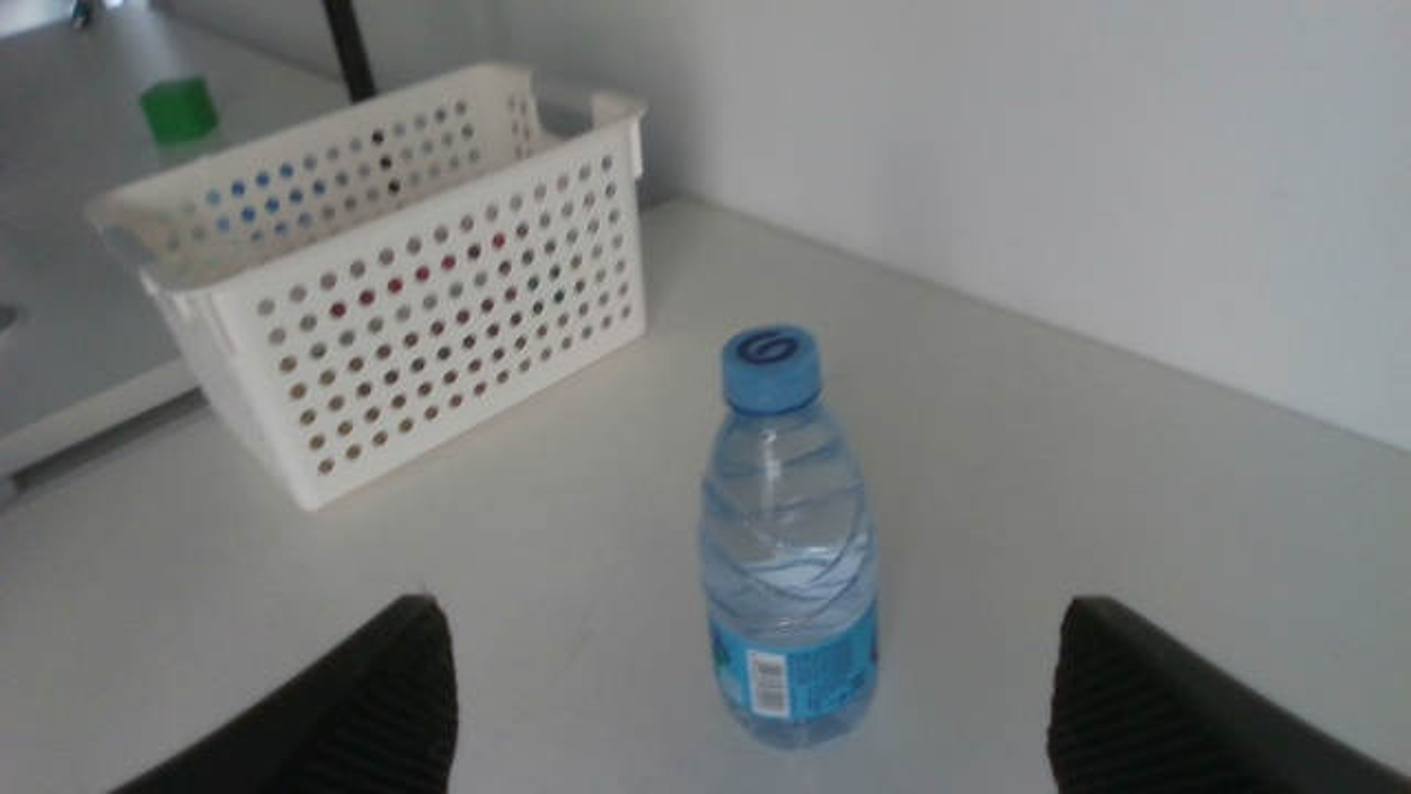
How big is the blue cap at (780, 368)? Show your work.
Actual size ≈ 3.2 cm
Edges: (724, 373), (819, 366)
Size in pixels = √((819 - 724)² + (373 - 366)²) = 95 px
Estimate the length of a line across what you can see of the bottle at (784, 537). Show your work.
Actual size ≈ 6.4 cm
Edges: (699, 537), (874, 537)
Size in pixels = 874 - 699 = 175 px
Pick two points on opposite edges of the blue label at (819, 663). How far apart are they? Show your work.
Actual size ≈ 6.2 cm
Edges: (718, 676), (875, 656)
Size in pixels = √((875 - 718)² + (676 - 656)²) = 158 px
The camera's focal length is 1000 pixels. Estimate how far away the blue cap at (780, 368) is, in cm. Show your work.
Depth = focal length · actual size / size in pixels = 1000 · 3.2 / 95 = 33.7 cm
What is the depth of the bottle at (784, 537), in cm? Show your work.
Depth = focal length · actual size / size in pixels = 1000 · 6.4 / 175 = 36.6 cm
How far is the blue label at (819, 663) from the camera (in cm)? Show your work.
Depth = focal length · actual size / size in pixels = 1000 · 6.2 / 158 = 39.2 cm
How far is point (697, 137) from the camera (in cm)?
78.6
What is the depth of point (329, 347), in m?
0.51
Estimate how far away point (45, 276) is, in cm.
81.0
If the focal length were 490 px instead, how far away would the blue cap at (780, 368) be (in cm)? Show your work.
Depth = focal length · actual size / size in pixels = 490 · 3.2 / 95 = 16.5 cm
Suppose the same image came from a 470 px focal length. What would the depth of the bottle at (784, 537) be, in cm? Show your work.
Depth = focal length · actual size / size in pixels = 470 · 6.4 / 175 = 17.2 cm
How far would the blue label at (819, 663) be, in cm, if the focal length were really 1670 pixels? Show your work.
Depth = focal length · actual size / size in pixels = 1670 · 6.2 / 158 = 65.5 cm
